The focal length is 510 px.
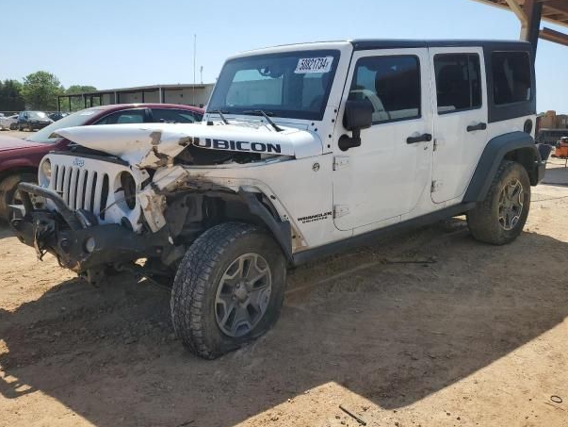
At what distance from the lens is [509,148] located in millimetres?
5210

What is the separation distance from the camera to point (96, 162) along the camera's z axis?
3480mm

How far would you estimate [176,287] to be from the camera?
3.11 m

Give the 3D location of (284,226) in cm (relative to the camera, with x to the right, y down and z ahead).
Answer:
(0, 9, 334)

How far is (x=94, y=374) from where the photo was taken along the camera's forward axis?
3.08 metres

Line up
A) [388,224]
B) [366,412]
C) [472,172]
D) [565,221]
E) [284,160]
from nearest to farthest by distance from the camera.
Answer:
[366,412] < [284,160] < [388,224] < [472,172] < [565,221]

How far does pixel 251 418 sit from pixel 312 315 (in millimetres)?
1329

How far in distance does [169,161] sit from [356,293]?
6.79 ft

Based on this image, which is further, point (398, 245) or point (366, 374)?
point (398, 245)

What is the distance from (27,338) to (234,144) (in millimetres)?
2012

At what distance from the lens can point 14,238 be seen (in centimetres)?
606

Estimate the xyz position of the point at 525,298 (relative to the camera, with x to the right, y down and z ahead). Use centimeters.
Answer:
(201, 71, 424)

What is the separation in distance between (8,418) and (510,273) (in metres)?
4.22

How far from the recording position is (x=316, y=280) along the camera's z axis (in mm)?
4616

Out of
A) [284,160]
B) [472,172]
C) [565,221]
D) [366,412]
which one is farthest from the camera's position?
[565,221]

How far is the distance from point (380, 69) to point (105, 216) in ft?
7.69

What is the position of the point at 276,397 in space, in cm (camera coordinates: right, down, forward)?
(-4, 103, 284)

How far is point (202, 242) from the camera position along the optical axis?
3.15 metres

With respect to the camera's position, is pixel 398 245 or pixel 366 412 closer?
pixel 366 412

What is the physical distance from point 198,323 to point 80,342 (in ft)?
3.36

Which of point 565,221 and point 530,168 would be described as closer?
point 530,168

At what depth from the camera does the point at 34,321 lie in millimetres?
3804

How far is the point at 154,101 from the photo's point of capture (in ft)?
96.5
